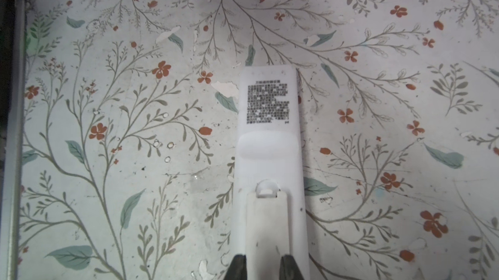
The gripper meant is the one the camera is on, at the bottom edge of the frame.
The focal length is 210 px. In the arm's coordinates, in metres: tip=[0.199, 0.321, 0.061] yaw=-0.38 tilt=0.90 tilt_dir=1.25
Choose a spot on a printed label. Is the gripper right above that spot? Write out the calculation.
Printed label: at (267, 103)
Going straight down, the gripper lands at: (263, 264)
Gap right in the image: about 0.003 m
Gap up in the image: about 0.103 m
Image right, in the arm's axes = (cos(yaw), sin(yaw)) = (cos(-0.38), sin(-0.38)) = (0.929, -0.371)
Image up, in the arm's axes = (-sin(yaw), cos(yaw)) = (0.371, 0.929)
Move = gap right * image right + gap up * image up = 0.003 * (0.929, -0.371) + 0.103 * (0.371, 0.929) = (0.041, 0.095) m
New position = tip + move = (0.199, 0.321) + (0.041, 0.095) = (0.240, 0.416) m
Distance to move = sqrt(0.041^2 + 0.095^2) = 0.103 m
Lined up (within 0.02 m)? 0.103 >= 0.02, so no
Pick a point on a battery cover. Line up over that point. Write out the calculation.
Battery cover: at (267, 225)
Going straight down, the gripper lands at: (263, 264)
Gap right in the image: about 0.002 m
Gap up in the image: about 0.018 m
Image right, in the arm's axes = (cos(yaw), sin(yaw)) = (cos(-0.38), sin(-0.38)) = (0.929, -0.371)
Image up, in the arm's axes = (-sin(yaw), cos(yaw)) = (0.371, 0.929)
Move = gap right * image right + gap up * image up = 0.002 * (0.929, -0.371) + 0.018 * (0.371, 0.929) = (0.009, 0.016) m
New position = tip + move = (0.199, 0.321) + (0.009, 0.016) = (0.208, 0.337) m
Distance to move = sqrt(0.009^2 + 0.016^2) = 0.018 m
Already lined up (within 0.02 m)? 0.018 < 0.02, so yes
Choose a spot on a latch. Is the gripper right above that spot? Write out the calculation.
Latch: at (267, 190)
Going straight down, the gripper lands at: (263, 264)
Gap right in the image: about 0.002 m
Gap up in the image: about 0.040 m
Image right, in the arm's axes = (cos(yaw), sin(yaw)) = (cos(-0.38), sin(-0.38)) = (0.929, -0.371)
Image up, in the arm's axes = (-sin(yaw), cos(yaw)) = (0.371, 0.929)
Move = gap right * image right + gap up * image up = 0.002 * (0.929, -0.371) + 0.040 * (0.371, 0.929) = (0.017, 0.036) m
New position = tip + move = (0.199, 0.321) + (0.017, 0.036) = (0.216, 0.357) m
Distance to move = sqrt(0.017^2 + 0.036^2) = 0.040 m
Lined up (within 0.02 m)? 0.040 >= 0.02, so no
